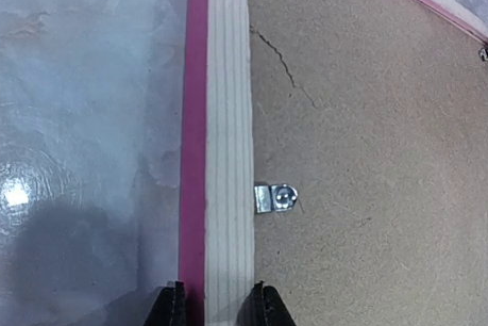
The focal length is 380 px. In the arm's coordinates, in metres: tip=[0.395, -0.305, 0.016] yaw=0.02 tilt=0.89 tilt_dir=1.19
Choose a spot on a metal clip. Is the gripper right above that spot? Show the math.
Metal clip: at (271, 198)
Going straight down, the gripper lands at: (217, 303)
Error right in the picture ≈ 0.020 m
Error up in the picture ≈ 0.030 m
Picture right, in the arm's axes = (cos(yaw), sin(yaw)) = (cos(0.02), sin(0.02)) = (1.000, 0.020)
Picture up, in the arm's axes = (-sin(yaw), cos(yaw)) = (-0.020, 1.000)
Move = error right × picture right + error up × picture up = 0.020 × (1.000, 0.020) + 0.030 × (-0.020, 1.000) = (0.019, 0.030) m
Target = tip + move = (0.395, -0.305) + (0.019, 0.030) = (0.414, -0.275) m
Distance to move = √(0.019² + 0.030²) = 0.036 m
Lined up (within 0.02 m)? 0.036 ≥ 0.02, so no
